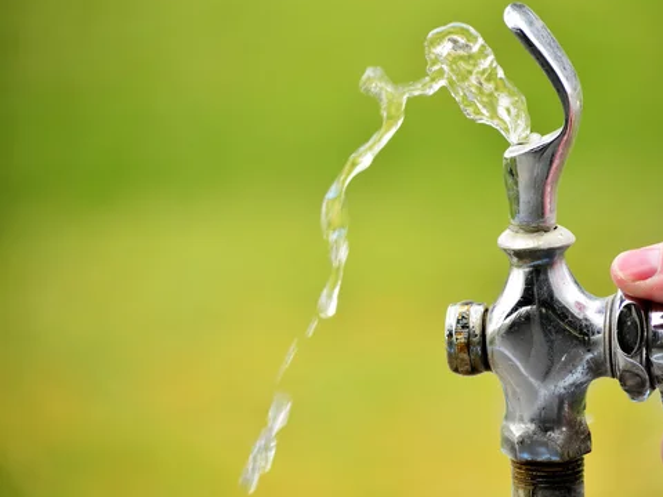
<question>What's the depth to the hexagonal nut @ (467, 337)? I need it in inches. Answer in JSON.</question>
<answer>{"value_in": 20.3}</answer>
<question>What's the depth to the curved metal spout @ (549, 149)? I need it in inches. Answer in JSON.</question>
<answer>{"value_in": 19.5}</answer>
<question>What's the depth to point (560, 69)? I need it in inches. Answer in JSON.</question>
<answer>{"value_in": 19.1}</answer>
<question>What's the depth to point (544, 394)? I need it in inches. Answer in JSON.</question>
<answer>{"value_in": 20.2}</answer>
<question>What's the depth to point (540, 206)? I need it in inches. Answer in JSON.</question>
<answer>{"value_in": 19.8}</answer>
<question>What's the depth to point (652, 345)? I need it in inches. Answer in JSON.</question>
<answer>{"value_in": 19.5}</answer>
